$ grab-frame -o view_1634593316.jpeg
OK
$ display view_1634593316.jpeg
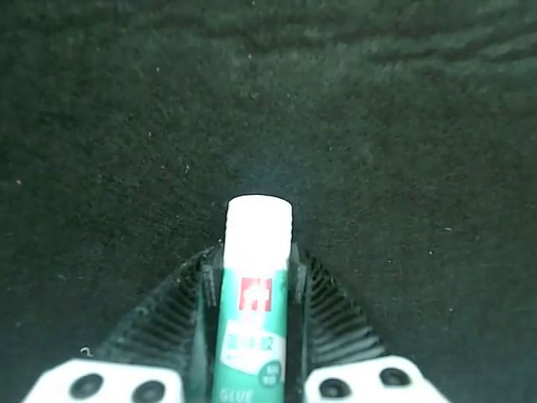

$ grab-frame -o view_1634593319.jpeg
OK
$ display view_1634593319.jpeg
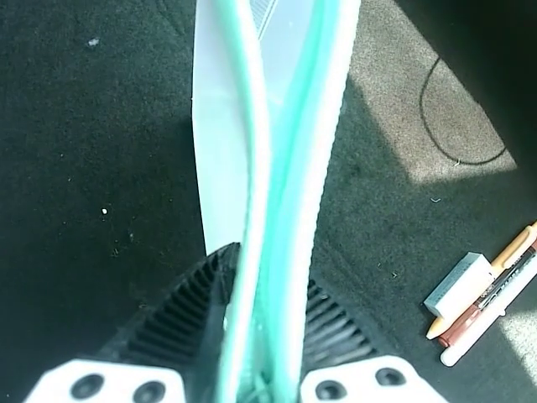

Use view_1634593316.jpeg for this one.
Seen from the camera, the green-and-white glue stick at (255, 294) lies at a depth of eleven centimetres.
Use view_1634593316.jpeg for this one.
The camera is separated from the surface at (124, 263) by fifteen centimetres.
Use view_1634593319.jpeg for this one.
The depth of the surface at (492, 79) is thirty-one centimetres.
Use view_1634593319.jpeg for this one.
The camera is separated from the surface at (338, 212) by twenty-seven centimetres.
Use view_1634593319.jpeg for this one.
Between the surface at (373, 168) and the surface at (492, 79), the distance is thirteen centimetres.
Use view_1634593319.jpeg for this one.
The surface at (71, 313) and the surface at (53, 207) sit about seven centimetres from each other.
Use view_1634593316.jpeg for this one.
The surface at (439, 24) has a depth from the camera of fourteen centimetres.
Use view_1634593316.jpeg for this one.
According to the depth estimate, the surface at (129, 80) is fourteen centimetres from the camera.
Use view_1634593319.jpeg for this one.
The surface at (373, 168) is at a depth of twenty-eight centimetres.
